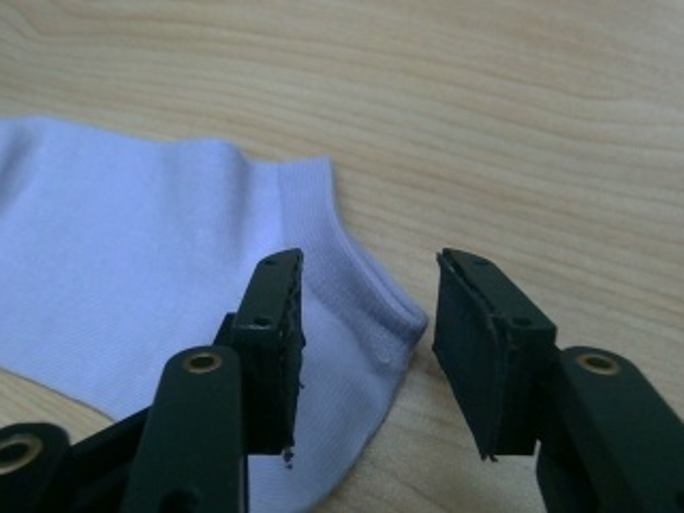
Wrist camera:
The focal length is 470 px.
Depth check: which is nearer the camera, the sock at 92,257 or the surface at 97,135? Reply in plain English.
The sock at 92,257, by the look of it.
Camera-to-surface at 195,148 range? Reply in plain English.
It's about 14.8cm away.
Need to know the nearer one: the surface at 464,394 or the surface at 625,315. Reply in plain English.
The surface at 464,394 is closer.
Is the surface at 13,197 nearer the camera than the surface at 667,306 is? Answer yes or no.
No.
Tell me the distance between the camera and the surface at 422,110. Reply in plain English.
The camera is 15.6cm from the surface at 422,110.
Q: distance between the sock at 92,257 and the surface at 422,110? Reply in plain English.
roughly 11.4cm
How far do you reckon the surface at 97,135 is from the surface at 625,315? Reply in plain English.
Straight line: 17.4cm.
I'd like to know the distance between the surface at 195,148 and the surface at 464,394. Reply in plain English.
That's roughly 11.1cm.
